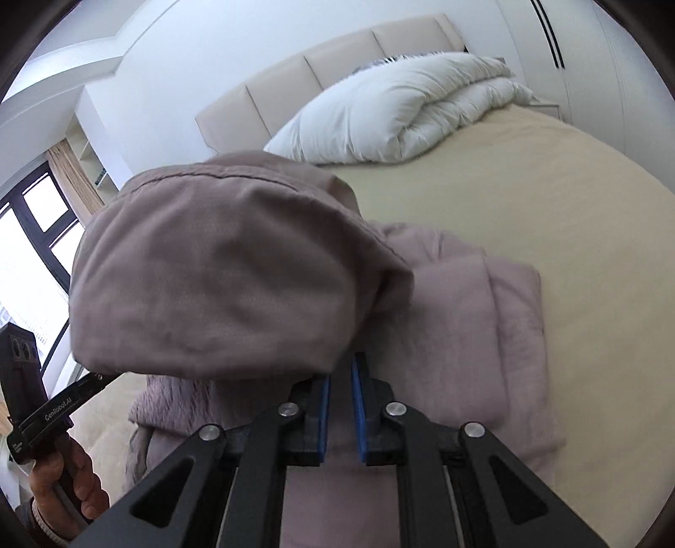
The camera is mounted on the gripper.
Give the depth of the spot at [220, 91] relative to the camera.
Answer: Roughly 51 inches
Does the spot at [247, 235] or the spot at [521, 246] sit farther from the camera?
Answer: The spot at [521, 246]
Of the spot at [180, 338] and the spot at [531, 391], which one is farther from the camera?
Answer: The spot at [531, 391]
Estimate the distance from the camera to the spot at [122, 310].
Answer: Roughly 3 inches
How much distance separates the camera from the spot at [227, 288]?
Answer: Roughly 3 inches
